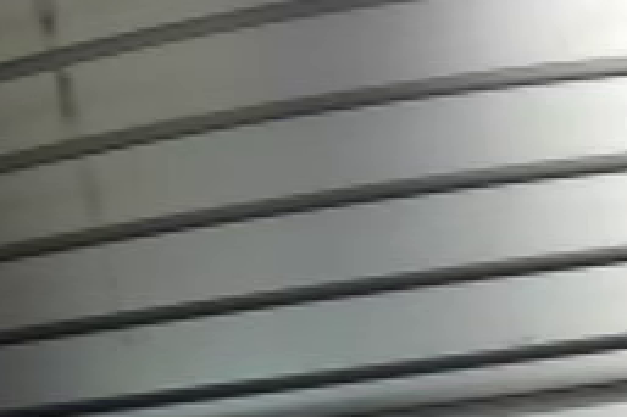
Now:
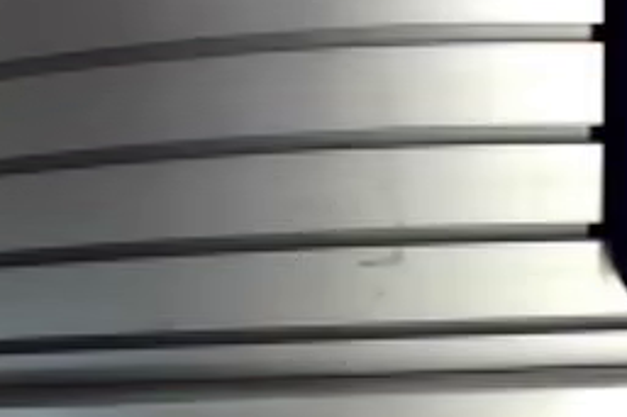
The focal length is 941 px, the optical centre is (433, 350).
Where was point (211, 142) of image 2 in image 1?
[560, 163]
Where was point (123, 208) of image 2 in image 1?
[475, 231]
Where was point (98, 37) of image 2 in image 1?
[444, 65]
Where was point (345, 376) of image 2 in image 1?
out of view
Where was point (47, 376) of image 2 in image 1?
[390, 401]
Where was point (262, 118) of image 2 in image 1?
[611, 138]
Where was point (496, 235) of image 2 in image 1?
out of view
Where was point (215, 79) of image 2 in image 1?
[565, 103]
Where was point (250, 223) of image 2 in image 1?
[601, 238]
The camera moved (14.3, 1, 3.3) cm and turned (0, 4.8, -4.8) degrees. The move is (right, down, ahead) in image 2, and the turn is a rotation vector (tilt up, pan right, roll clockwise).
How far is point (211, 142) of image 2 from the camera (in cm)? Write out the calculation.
Match in image 1: (560, 163)
Lens distortion: too large to triangulate
Estimated depth ~ 44.4 cm
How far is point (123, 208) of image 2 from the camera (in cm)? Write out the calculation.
Match in image 1: (475, 231)
Lens distortion: too large to triangulate
Estimated depth ~ 45.1 cm
